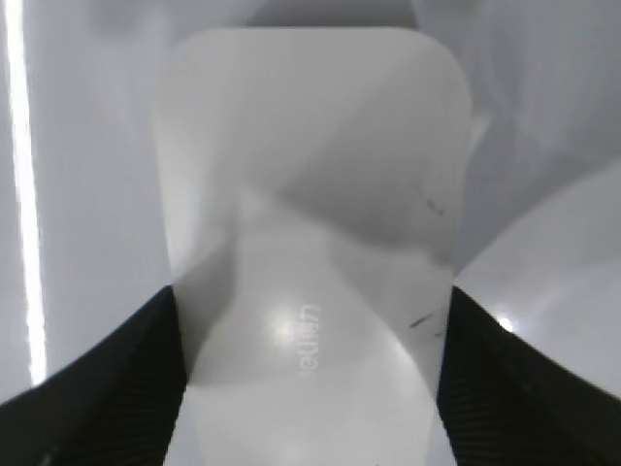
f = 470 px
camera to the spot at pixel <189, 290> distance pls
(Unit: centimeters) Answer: I'd estimate 11cm.
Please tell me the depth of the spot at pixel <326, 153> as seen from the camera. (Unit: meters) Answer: Depth: 0.10m.
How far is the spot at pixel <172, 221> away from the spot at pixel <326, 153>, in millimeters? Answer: approx 37mm
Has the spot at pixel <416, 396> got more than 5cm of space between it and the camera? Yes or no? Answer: yes
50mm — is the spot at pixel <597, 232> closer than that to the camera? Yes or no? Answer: no
